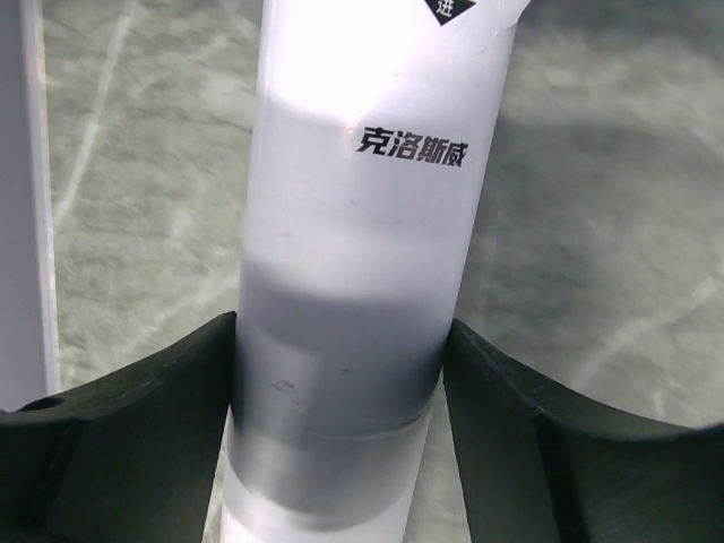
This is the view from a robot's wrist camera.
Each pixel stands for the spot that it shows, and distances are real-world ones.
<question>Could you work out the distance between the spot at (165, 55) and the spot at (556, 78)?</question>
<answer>14.1cm</answer>
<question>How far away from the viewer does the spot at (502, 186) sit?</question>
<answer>15.3cm</answer>
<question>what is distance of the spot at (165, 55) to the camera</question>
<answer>16.7cm</answer>
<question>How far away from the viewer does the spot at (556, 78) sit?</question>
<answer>14.2cm</answer>
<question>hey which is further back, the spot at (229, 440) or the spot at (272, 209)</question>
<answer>The spot at (229, 440)</answer>
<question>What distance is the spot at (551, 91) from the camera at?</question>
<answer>14.3cm</answer>
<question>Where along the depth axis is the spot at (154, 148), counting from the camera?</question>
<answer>17.7cm</answer>
